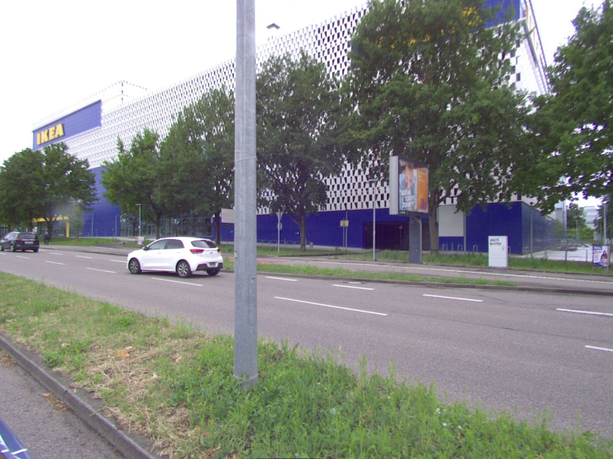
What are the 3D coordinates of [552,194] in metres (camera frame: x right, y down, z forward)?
(14.03, -1.98, 22.46)

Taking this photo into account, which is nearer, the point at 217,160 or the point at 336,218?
the point at 217,160

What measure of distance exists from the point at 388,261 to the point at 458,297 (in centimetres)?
1182

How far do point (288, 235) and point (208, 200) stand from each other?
50.9 feet

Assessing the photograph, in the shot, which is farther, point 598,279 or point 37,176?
point 37,176

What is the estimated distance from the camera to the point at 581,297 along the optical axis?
10620mm

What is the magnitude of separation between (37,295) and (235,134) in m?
7.25

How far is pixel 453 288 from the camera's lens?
12.2 meters

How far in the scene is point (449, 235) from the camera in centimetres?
3209

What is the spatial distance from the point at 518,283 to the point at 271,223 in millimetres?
41953

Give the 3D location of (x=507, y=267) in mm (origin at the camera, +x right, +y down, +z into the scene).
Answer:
(9341, 1716, 18242)

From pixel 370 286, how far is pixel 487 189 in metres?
15.1

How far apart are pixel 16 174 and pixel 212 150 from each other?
36.7 m

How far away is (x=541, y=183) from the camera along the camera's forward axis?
21716mm

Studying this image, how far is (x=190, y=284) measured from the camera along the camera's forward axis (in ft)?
39.0

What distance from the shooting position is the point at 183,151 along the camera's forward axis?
3694cm

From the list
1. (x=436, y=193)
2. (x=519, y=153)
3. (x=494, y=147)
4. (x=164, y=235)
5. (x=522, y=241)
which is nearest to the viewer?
(x=494, y=147)

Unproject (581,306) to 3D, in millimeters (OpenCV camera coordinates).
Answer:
(6150, 1679, 8849)

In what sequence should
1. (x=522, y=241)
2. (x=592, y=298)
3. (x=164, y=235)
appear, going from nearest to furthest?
(x=592, y=298) < (x=522, y=241) < (x=164, y=235)

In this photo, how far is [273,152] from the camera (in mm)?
28910

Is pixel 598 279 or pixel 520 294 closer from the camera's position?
pixel 520 294

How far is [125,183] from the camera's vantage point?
139 feet

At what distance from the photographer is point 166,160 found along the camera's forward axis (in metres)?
37.0
